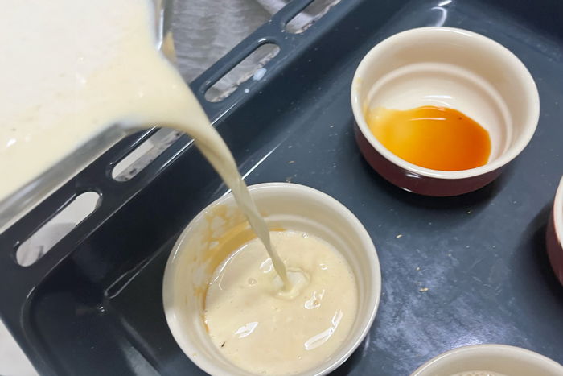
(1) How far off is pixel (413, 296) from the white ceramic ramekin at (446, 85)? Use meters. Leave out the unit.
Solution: 0.113
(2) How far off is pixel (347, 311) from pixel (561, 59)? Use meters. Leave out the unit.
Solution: 0.177
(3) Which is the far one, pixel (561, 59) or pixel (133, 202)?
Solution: pixel (561, 59)
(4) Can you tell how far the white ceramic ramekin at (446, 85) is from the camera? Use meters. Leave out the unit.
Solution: 0.428
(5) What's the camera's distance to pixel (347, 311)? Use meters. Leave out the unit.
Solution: 0.368
